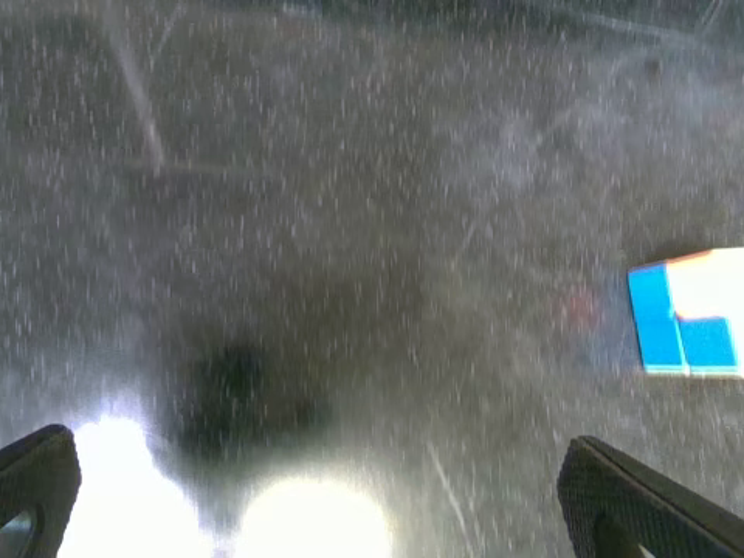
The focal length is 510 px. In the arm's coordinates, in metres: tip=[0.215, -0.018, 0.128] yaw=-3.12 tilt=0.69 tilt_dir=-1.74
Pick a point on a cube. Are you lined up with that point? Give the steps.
Cube: at (733, 312)
Where the gripper would land if lowered vertically: (276, 405)
Offset right in the image ≈ 0.186 m
Offset up in the image ≈ 0.044 m
Image right, in the arm's axes = (cos(yaw), sin(yaw)) = (cos(-3.12), sin(-3.12)) = (-1.000, -0.022)
Image up, in the arm's axes = (-sin(yaw), cos(yaw)) = (0.022, -1.000)
Move = offset right × image right + offset up × image up = 0.186 × (-1.000, -0.022) + 0.044 × (0.022, -1.000) = (-0.185, -0.048) m
Target = tip + move = (0.215, -0.018) + (-0.185, -0.048) = (0.030, -0.066) m
Length of the move = √((-0.185)² + (-0.048)²) = 0.191 m
Lined up (within 0.02 m)? 0.191 ≥ 0.02, so no
